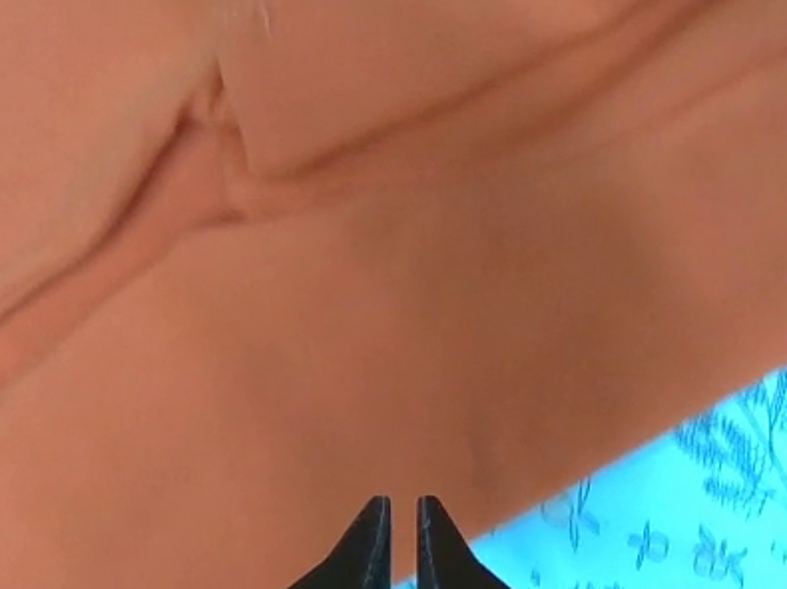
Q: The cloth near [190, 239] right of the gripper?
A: No.
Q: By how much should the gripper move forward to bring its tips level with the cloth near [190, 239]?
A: 8.0 centimetres.
